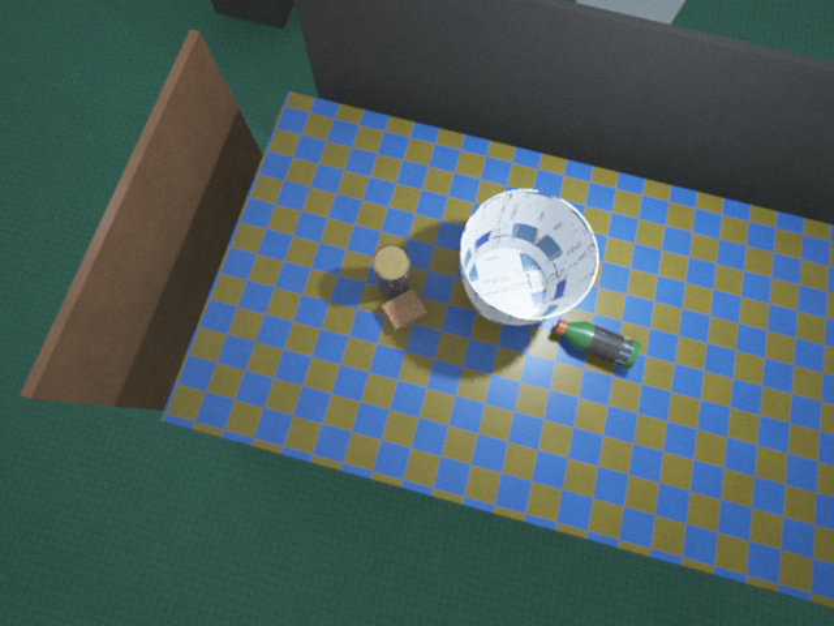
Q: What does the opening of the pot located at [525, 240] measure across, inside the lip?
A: around 22.3 centimeters
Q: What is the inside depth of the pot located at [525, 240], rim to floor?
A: around 18.0 centimeters
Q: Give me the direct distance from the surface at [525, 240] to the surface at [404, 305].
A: around 27.3 centimeters
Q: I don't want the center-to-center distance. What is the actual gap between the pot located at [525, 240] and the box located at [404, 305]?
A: around 8.4 centimeters
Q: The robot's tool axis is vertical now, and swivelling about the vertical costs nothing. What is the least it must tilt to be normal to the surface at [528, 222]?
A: around 79°
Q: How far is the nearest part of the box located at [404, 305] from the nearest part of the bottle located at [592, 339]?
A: around 24.8 centimeters
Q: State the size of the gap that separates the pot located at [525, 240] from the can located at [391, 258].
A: around 9.0 centimeters
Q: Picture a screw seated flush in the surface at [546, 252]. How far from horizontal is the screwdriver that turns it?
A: around 13°
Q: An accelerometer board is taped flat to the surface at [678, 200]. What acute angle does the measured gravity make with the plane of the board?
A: around 90°
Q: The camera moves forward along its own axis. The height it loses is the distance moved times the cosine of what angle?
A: around 14°
